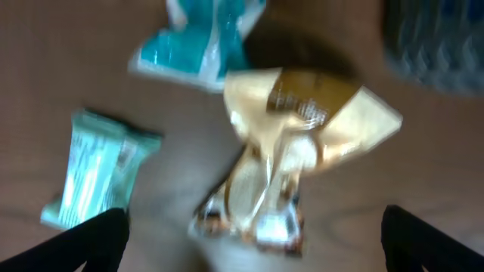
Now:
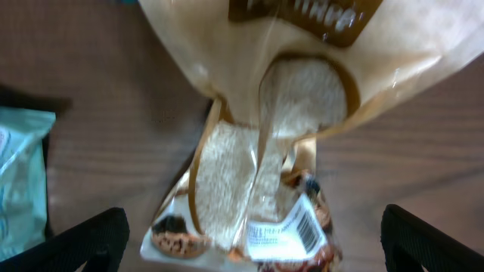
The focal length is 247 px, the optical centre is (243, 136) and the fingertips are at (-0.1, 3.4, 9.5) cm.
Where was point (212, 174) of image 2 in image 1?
[240, 187]
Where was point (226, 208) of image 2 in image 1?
[247, 206]
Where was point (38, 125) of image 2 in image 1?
[152, 146]
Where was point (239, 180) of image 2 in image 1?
[256, 191]
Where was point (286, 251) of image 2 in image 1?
[278, 234]
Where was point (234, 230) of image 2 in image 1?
[249, 220]
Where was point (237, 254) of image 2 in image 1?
[248, 235]
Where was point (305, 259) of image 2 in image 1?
[286, 242]
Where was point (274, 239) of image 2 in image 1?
[273, 225]
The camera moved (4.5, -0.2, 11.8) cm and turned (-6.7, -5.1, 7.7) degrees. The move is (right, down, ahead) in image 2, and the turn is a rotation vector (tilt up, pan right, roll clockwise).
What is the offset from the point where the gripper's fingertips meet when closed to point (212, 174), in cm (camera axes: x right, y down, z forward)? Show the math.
Match in image 1: (240, 187)
Lens distortion: small
Corrected for the turn = (240, 187) rotated by (6.7, 5.1, -7.7) degrees = (267, 156)
Disparity in x = 267 - 212 = 55 px
Pixels from centre = 267 - 243 = 24 px
Depth = (focal length * move right - pixels from centre * move ahead) / disparity = (247 * 4.5 - 24 * 11.8) / 55 = (1111.5 - 283.2) / 55 = 828.3 / 55 = 15.1 cm
Right of the camera = (x - centre x) * depth / focal length = (212 - 243) * 15.1 / 247 = -1.9 cm
Down from the camera = (y - centre y) * depth / focal length = (174 - 136) * 15.1 / 247 = 2.3 cm
From the fingertips = (right, down, depth) - fingertips = (-1.9, 2.3, 15.1) - (-0.1, 3.4, 9.5) = (-1.8, -1.1, 5.6) cm
Between the fingers? no
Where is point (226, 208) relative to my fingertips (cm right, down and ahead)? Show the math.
Match in image 1: (247, 206)
Lens distortion: small
Corrected for the turn = (247, 206) rotated by (6.7, 5.1, -7.7) degrees = (276, 174)
Disparity in x = 276 - 226 = 50 px
Pixels from centre = 276 - 243 = 33 px
Depth = (focal length * move right - pixels from centre * move ahead) / disparity = (247 * 4.5 - 33 * 11.8) / 50 = (1111.5 - 389.4) / 50 = 722.1 / 50 = 14.4 cm
Right of the camera = (x - centre x) * depth / focal length = (226 - 243) * 14.4 / 247 = -1.0 cm
Down from the camera = (y - centre y) * depth / focal length = (208 - 136) * 14.4 / 247 = 4.2 cm
From the fingertips = (right, down, depth) - fingertips = (-1.0, 4.2, 14.4) - (-0.1, 3.4, 9.5) = (-0.9, 0.8, 4.9) cm
Between the fingers? no
